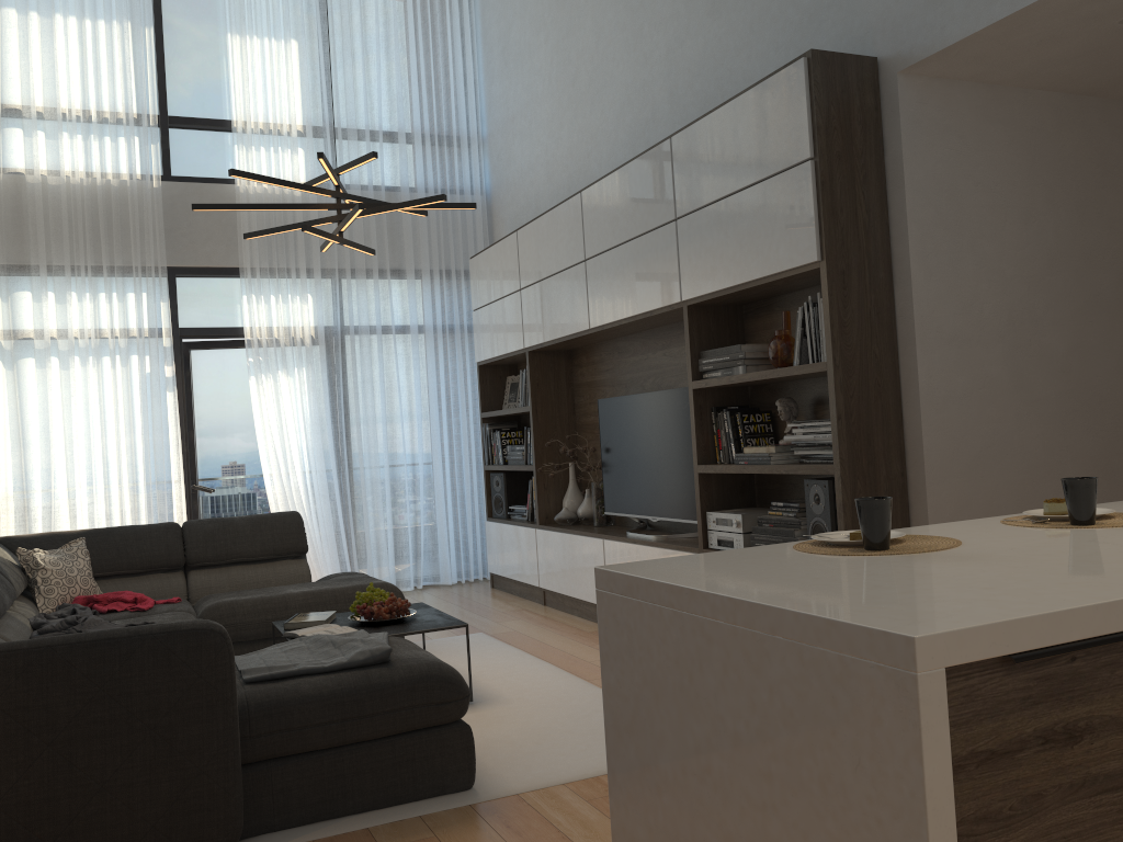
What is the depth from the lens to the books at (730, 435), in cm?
460.5
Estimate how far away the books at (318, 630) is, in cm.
398.2
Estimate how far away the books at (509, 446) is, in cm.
708.6
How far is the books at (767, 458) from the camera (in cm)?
422.9
